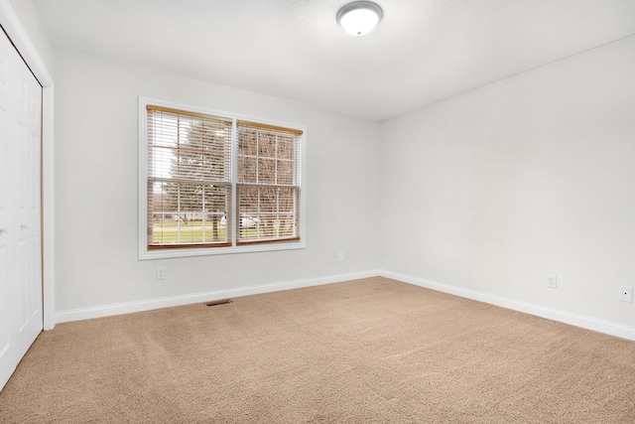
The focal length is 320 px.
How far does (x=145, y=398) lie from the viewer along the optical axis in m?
1.83

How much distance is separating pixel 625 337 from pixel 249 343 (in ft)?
10.4

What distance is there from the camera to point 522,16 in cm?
246

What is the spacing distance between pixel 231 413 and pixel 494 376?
1.64 metres

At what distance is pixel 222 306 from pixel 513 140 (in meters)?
3.69

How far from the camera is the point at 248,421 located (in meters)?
1.64

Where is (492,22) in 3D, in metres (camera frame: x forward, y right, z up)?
(2.54, 1.38, 1.49)

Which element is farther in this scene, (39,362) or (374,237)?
(374,237)

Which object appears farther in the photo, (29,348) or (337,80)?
(337,80)

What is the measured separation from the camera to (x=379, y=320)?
3.19 meters

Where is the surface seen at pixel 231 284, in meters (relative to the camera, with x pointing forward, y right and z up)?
(3.94, -1.05, -0.88)

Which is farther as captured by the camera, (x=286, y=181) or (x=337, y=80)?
(x=286, y=181)

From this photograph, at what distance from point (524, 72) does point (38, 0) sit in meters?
4.34

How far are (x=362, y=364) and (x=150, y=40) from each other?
126 inches

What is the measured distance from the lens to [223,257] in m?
3.89

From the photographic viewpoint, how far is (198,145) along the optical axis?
3.72 m

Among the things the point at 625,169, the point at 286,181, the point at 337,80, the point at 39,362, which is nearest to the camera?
the point at 39,362

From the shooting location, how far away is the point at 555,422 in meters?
1.64

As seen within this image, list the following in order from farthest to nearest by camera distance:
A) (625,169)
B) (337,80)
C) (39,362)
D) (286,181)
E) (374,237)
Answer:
(374,237), (286,181), (337,80), (625,169), (39,362)

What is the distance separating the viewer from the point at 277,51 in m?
3.04

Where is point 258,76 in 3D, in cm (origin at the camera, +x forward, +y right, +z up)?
(361, -66, 150)

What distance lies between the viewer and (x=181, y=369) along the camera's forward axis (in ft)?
7.13

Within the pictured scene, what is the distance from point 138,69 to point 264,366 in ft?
10.4
